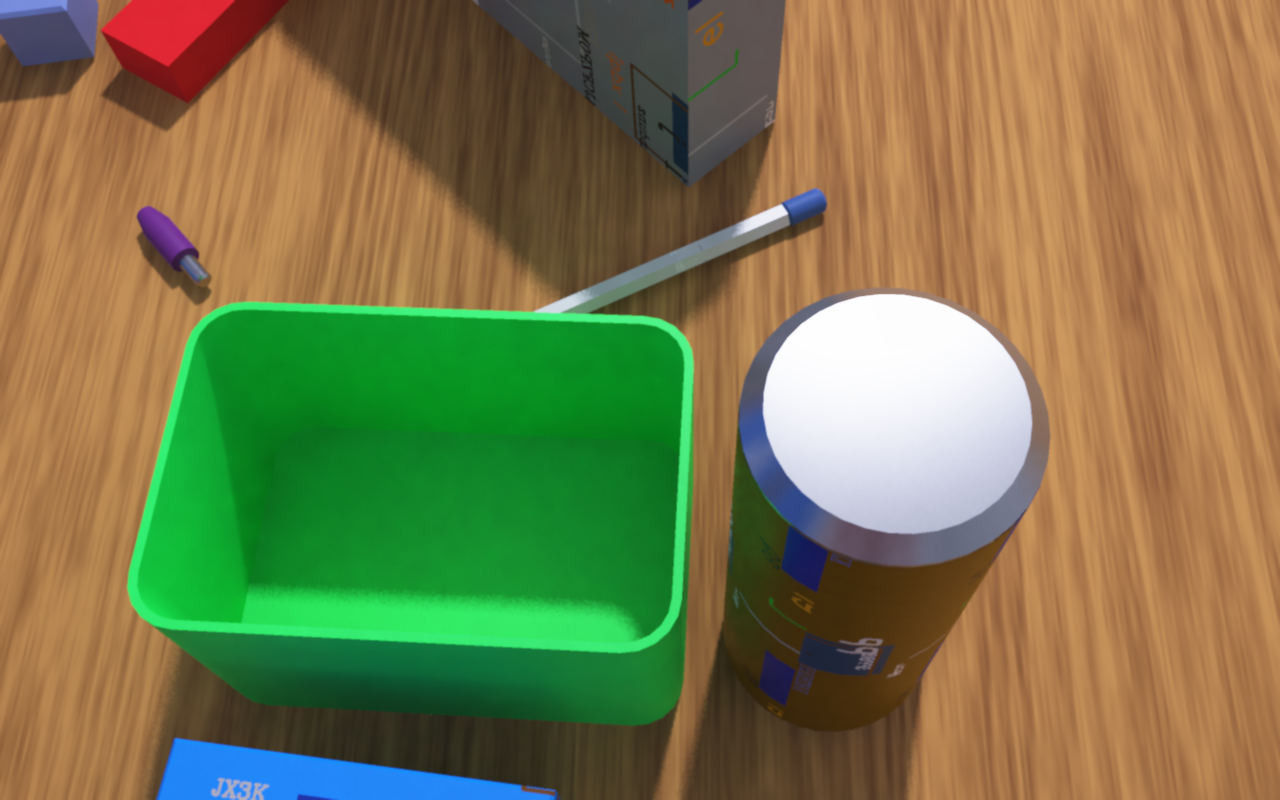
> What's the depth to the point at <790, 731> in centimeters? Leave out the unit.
32.5
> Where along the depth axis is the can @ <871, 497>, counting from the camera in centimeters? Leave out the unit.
20.9
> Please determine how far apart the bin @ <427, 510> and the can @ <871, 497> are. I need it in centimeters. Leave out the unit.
17.3
